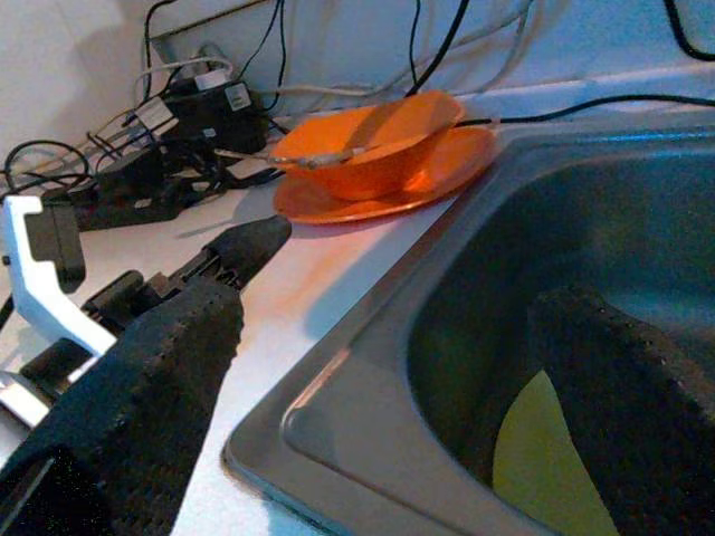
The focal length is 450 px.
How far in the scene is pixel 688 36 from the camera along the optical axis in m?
0.382

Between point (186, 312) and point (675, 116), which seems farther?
point (675, 116)

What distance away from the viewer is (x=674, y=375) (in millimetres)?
65

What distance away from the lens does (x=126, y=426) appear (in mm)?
58

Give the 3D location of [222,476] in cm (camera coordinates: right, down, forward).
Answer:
(-5.8, 9.3, 19.1)

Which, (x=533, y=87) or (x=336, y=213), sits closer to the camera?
(x=336, y=213)

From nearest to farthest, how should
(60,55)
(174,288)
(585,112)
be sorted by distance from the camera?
(174,288), (585,112), (60,55)

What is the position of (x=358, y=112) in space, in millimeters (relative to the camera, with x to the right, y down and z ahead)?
(0, -161, 487)

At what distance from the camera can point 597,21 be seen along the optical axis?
0.413 metres

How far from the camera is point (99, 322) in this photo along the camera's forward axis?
0.727 feet

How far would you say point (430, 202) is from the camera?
1.236 feet

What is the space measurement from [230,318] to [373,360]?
0.145 metres

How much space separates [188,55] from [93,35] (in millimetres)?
139

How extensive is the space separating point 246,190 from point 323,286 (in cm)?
27.9

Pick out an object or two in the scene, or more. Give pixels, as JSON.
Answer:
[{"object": "green plate", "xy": [536, 459]}]

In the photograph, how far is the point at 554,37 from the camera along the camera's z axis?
17.25 inches

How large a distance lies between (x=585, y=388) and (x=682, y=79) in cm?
44.1

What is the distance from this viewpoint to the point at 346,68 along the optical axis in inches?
22.82
